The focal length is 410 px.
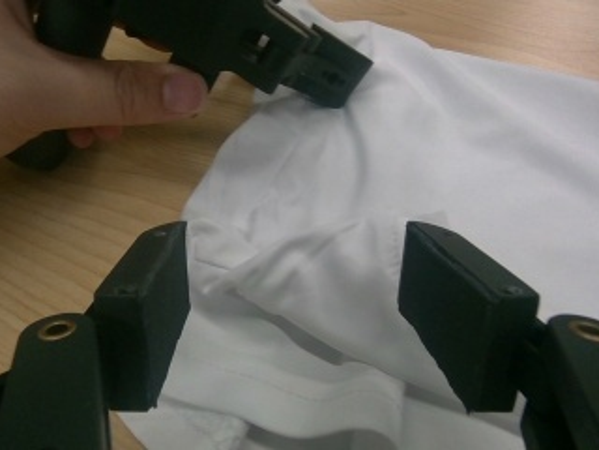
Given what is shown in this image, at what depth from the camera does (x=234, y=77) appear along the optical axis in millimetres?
203

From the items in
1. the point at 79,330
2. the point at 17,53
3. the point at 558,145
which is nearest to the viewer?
the point at 79,330

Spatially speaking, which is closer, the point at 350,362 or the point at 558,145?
the point at 350,362

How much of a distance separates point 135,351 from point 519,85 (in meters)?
0.204

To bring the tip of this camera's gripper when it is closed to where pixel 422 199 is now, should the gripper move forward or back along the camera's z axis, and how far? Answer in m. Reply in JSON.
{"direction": "forward", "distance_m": 0.049}

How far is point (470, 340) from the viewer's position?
0.246 feet

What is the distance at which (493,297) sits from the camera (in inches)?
2.75

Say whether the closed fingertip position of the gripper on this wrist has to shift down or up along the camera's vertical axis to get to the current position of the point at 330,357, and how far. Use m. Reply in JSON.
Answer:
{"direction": "down", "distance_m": 0.028}

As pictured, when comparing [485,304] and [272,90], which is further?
[272,90]

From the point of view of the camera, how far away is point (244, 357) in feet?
0.344

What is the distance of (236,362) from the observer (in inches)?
4.06

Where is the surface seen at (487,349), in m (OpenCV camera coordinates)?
(0.031, 0.021, 0.071)

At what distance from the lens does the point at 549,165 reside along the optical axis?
0.172 meters

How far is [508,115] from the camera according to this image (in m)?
0.188

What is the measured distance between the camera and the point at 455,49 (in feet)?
0.702

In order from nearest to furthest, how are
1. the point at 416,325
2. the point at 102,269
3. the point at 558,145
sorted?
the point at 416,325
the point at 102,269
the point at 558,145

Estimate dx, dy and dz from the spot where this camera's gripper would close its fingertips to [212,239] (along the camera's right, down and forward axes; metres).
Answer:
(-0.023, -0.002, 0.002)

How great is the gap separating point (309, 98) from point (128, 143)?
0.276ft

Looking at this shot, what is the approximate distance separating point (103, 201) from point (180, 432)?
0.343ft

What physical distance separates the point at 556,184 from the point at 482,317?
12.1cm

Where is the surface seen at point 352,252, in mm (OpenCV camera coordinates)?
(12, 6, 99)

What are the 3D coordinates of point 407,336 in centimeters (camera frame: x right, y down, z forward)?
(2.5, 2.6, 9.9)

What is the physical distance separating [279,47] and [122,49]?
136 mm

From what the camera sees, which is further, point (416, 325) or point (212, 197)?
point (212, 197)

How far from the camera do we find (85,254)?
14.9cm

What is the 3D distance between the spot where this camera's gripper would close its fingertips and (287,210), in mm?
32

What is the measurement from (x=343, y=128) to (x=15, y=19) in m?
0.121
